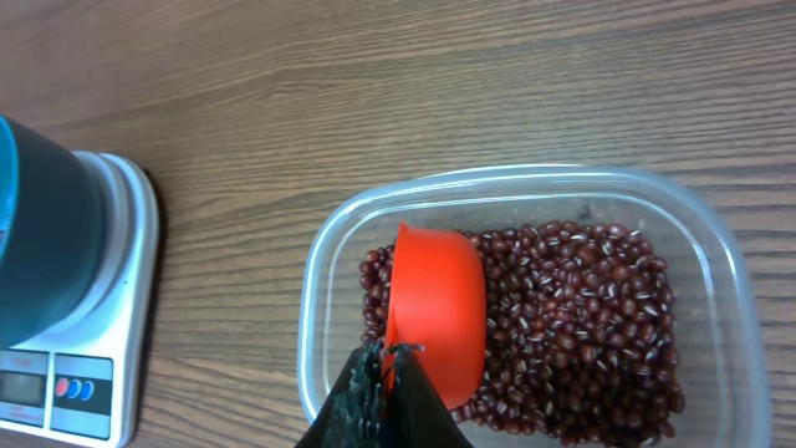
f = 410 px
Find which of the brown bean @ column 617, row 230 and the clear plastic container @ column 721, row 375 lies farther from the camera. The brown bean.
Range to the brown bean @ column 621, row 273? 6 in.
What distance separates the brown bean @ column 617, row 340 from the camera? 7 in.
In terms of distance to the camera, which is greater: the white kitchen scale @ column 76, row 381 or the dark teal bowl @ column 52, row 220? The white kitchen scale.
